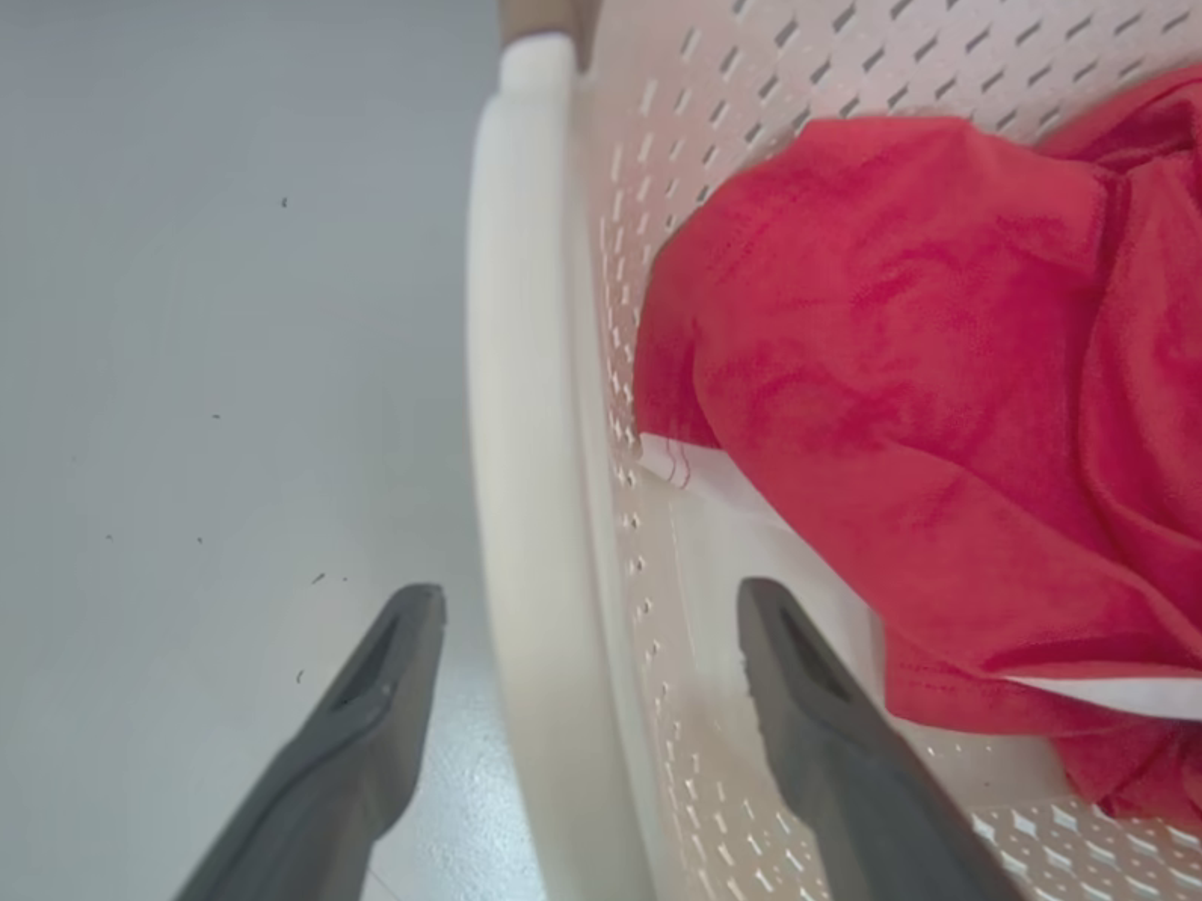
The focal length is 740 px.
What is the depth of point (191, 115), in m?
0.236
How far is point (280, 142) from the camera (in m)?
0.236
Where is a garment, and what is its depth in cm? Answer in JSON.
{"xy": [1127, 376], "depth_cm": 17.3}
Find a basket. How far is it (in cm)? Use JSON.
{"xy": [657, 94], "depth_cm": 13.9}
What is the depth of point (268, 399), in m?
0.236
